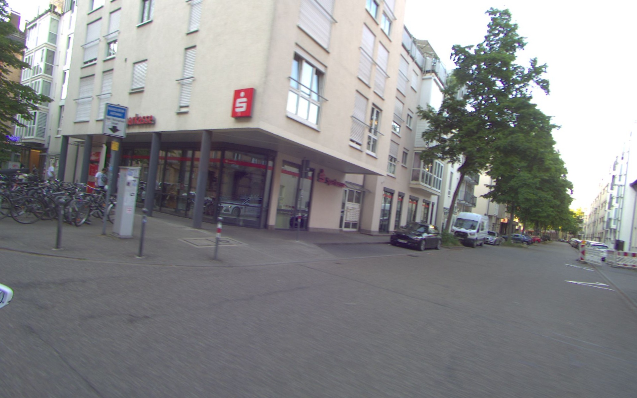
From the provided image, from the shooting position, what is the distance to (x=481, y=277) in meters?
10.1

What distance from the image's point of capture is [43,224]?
8715 mm

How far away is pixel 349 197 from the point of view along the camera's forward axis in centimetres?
2114

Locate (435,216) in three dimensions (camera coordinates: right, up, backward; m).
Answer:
(11.39, -0.82, -32.18)

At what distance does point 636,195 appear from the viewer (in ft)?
125

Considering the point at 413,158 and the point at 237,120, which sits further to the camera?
the point at 413,158

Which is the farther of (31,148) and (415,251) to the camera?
(31,148)

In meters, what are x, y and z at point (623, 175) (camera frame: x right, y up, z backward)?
(38.93, 4.00, -41.93)

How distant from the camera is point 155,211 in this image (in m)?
15.2

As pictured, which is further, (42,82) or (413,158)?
(42,82)

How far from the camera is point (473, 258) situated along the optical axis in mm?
16075

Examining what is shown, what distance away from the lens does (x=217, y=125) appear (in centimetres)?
1048

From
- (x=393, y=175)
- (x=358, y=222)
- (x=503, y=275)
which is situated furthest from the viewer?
(x=393, y=175)

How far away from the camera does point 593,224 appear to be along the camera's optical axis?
3068 inches

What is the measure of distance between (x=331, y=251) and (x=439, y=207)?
2353 cm

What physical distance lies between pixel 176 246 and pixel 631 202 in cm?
5025

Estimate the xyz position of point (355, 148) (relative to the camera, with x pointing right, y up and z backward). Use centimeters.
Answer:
(152, 246, -1404)

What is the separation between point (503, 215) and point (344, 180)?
52302mm

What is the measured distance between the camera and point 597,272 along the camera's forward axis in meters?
17.2

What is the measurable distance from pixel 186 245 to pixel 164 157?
8.84 meters

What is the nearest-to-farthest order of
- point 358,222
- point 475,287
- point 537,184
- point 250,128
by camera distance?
point 475,287, point 250,128, point 358,222, point 537,184

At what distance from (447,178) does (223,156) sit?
82.7 feet

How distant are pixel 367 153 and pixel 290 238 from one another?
5548mm
